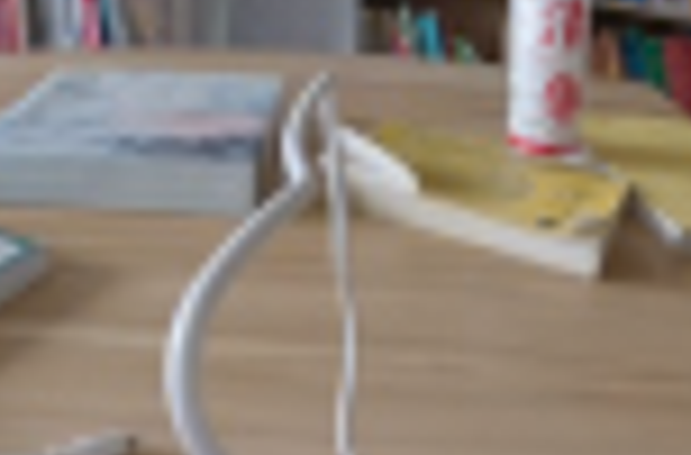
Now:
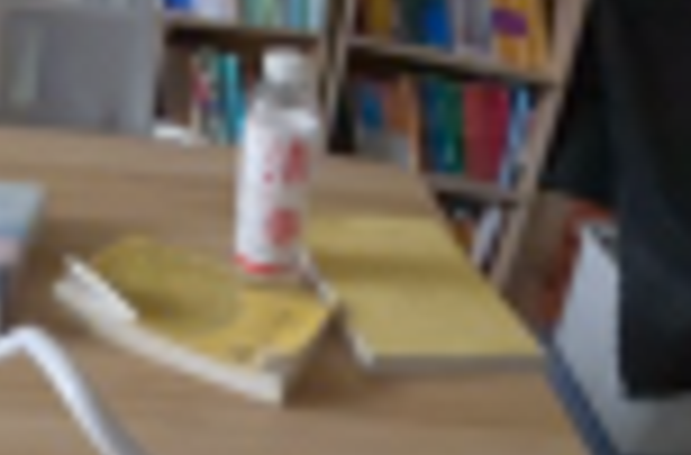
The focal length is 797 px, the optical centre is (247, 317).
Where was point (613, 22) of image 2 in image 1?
out of view
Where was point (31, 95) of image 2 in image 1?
[230, 46]
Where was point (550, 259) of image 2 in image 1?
out of view
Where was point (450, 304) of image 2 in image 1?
out of view
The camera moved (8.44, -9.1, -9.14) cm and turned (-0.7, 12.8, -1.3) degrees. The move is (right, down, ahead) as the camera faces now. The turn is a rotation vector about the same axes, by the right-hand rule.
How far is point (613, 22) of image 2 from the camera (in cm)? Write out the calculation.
Same point in image 1: out of view, so can't triangulate
Depth by eye ≈ 172.0 cm
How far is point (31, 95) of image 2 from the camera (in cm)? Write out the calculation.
Same point in image 1: (230, 46)
Lens distortion: too large to triangulate
Depth by eye ≈ 142.2 cm
